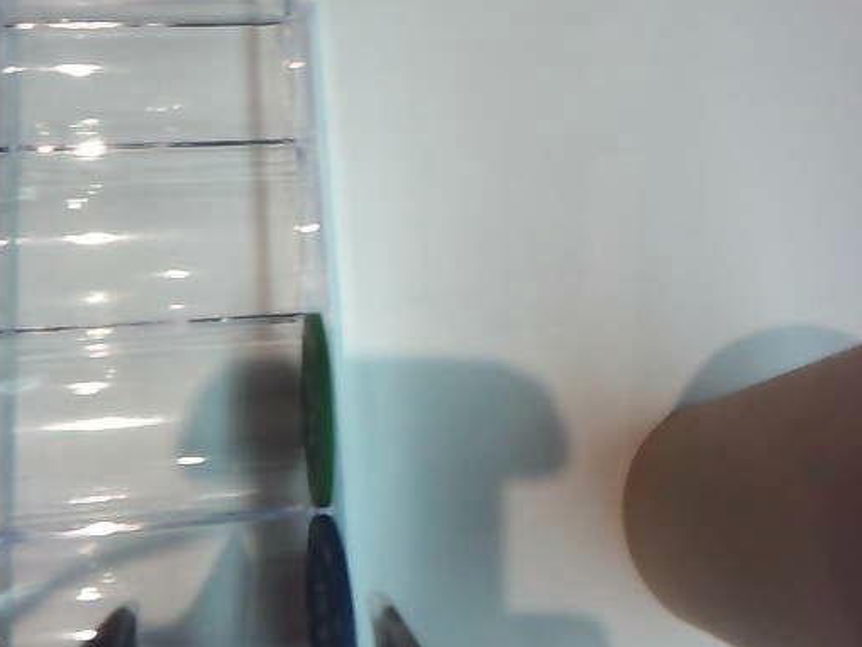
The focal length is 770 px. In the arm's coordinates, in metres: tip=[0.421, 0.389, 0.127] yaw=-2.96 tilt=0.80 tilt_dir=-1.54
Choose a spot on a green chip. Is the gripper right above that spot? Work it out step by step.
Green chip: at (317, 409)
Where the gripper would land: (239, 559)
Error right in the picture: about 0.012 m
Error up in the picture: about 0.029 m
Picture right, in the arm's axes = (cos(yaw), sin(yaw)) = (cos(-2.96), sin(-2.96)) = (-0.984, -0.181)
Picture up, in the arm's axes = (-sin(yaw), cos(yaw)) = (0.181, -0.984)
Move = error right * picture right + error up * picture up = 0.012 * (-0.984, -0.181) + 0.029 * (0.181, -0.984) = (-0.007, -0.031) m
Goal = tip + move = (0.421, 0.389) + (-0.007, -0.031) = (0.414, 0.358) m
Distance to move = sqrt((-0.007)^2 + (-0.031)^2) = 0.032 m
Lined up (within 0.02 m)? 0.032 >= 0.02, so no
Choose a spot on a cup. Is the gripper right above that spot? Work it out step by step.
Cup: at (752, 532)
Where the gripper would land: (239, 559)
Error right in the picture: about 0.079 m
Error up in the picture: about 0.010 m
Picture right, in the arm's axes = (cos(yaw), sin(yaw)) = (cos(-2.96), sin(-2.96)) = (-0.984, -0.181)
Picture up, in the arm's axes = (-sin(yaw), cos(yaw)) = (0.181, -0.984)
Move = error right * picture right + error up * picture up = 0.079 * (-0.984, -0.181) + 0.010 * (0.181, -0.984) = (-0.076, -0.024) m
Goal = tip + move = (0.421, 0.389) + (-0.076, -0.024) = (0.345, 0.365) m
Distance to move = sqrt((-0.076)^2 + (-0.024)^2) = 0.080 m
Lined up (within 0.02 m)? 0.080 >= 0.02, so no
